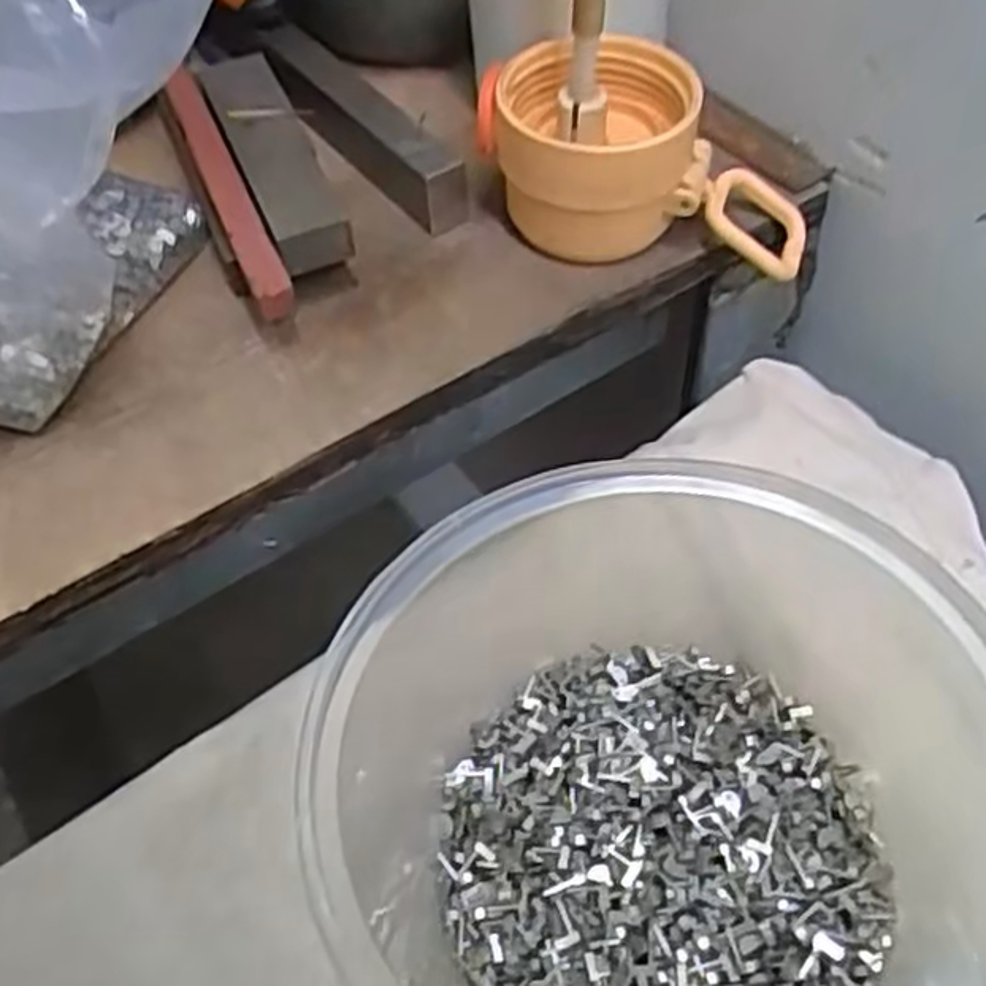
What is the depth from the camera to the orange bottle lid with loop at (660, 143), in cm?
34.2
